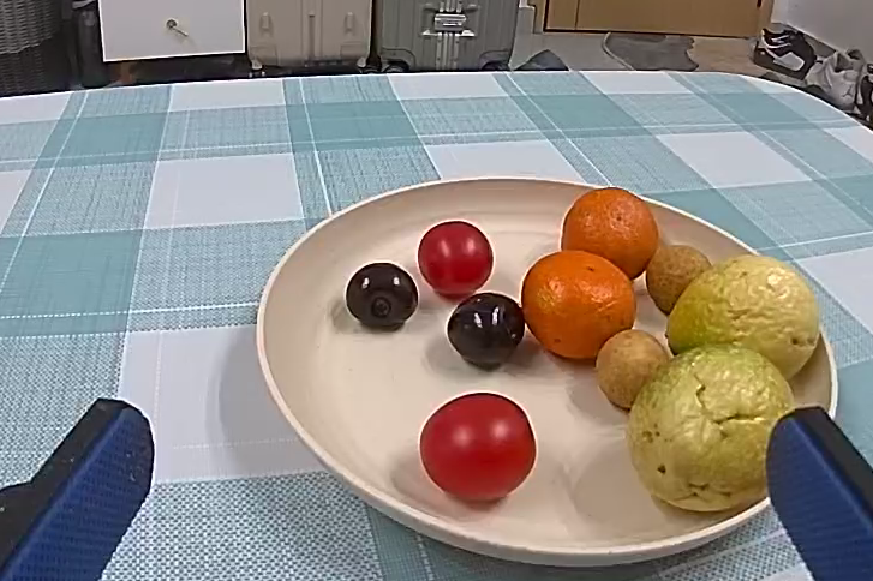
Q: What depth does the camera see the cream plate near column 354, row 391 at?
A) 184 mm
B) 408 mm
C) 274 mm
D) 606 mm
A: C)
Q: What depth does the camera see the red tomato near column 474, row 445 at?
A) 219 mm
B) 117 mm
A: A)
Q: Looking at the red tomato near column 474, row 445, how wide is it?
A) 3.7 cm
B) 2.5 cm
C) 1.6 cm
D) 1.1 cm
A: A)
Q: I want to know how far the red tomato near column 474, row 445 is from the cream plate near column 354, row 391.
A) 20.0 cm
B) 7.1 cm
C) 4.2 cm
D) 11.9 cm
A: B)
